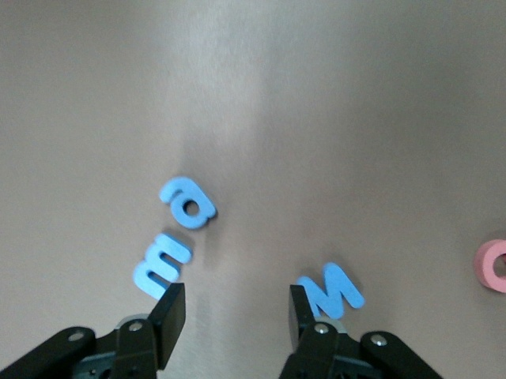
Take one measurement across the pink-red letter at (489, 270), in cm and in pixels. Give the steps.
True size ≈ 2.9 cm
Edges: (489, 241), (489, 288)
Apparent size = 288 - 241 = 47 px
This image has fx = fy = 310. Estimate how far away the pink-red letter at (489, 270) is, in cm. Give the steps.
Depth = focal length * true size / apparent size = 310 * 2.9 / 47 = 19.1 cm
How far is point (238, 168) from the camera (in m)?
0.196
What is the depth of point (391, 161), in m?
0.198
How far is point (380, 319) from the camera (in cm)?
19.6
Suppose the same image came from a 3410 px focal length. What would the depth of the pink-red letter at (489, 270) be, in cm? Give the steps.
Depth = focal length * true size / apparent size = 3410 * 2.9 / 47 = 210.4 cm
